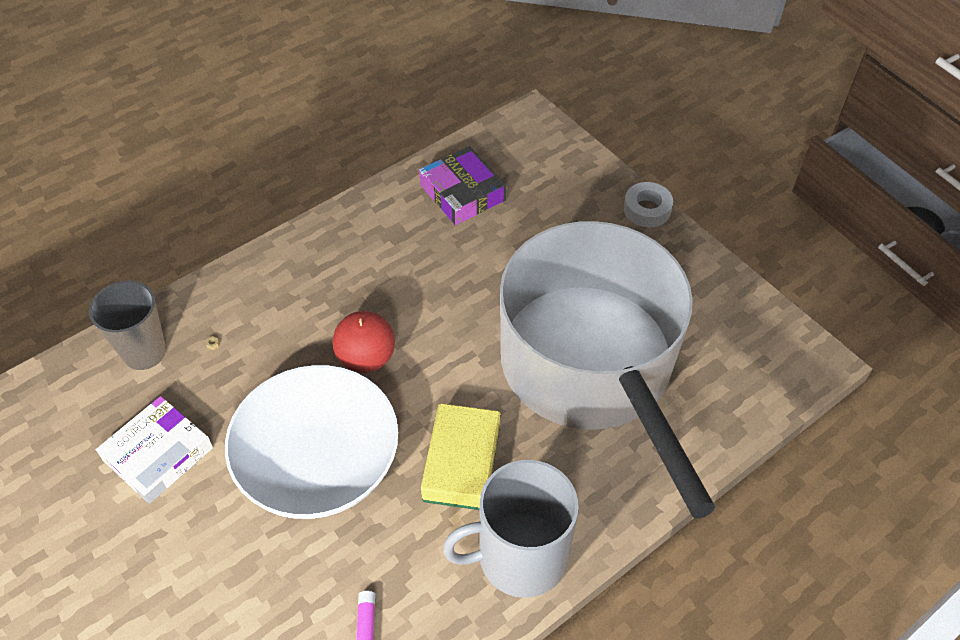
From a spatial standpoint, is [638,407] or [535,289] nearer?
[638,407]

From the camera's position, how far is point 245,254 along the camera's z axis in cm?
120.2

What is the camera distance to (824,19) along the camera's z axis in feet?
8.022

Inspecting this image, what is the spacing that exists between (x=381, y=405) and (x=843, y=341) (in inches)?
45.51

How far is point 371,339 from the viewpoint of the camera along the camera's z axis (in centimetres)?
105.7

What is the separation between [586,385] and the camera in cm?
98.5

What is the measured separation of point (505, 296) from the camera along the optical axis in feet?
3.502

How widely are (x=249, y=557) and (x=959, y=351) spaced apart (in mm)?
1451

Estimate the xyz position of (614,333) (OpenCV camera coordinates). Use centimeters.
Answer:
(15.4, 1.6, 112.9)

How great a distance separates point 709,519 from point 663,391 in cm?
66.0

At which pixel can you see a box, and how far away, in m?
(462, 185), 1.230 m

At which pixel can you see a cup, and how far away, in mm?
[125, 313], 1093 mm

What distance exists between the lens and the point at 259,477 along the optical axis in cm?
101.0

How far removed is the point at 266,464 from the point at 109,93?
1557mm

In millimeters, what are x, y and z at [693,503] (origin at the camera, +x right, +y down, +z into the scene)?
(186, 160, 855)

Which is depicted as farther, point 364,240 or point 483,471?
point 364,240

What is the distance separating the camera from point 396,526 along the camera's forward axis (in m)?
0.993

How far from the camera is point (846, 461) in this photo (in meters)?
1.722

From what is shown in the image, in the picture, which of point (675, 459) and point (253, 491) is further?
point (253, 491)
